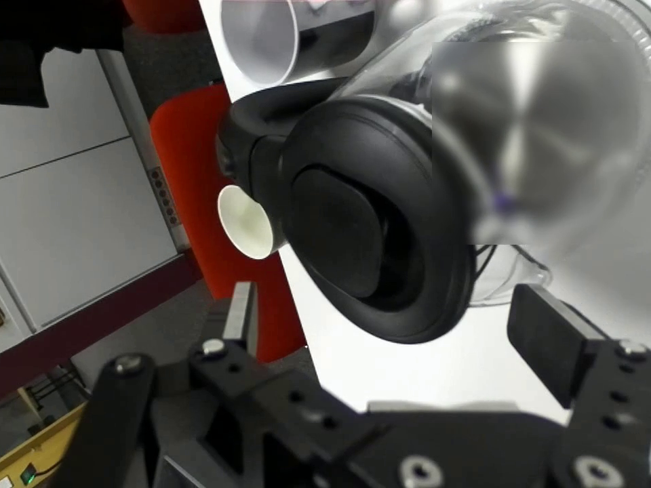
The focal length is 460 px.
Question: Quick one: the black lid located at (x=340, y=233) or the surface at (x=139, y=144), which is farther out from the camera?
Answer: My answer is the surface at (x=139, y=144).

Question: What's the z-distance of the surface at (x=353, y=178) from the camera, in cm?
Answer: It's roughly 18.7cm from the lens.

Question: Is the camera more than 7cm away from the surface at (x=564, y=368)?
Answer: yep

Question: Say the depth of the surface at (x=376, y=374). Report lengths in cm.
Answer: It's about 61.3cm away.

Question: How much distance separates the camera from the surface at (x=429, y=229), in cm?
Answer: Looks like 17.1cm.

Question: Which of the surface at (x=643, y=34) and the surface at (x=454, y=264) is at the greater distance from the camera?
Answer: Farther: the surface at (x=643, y=34)

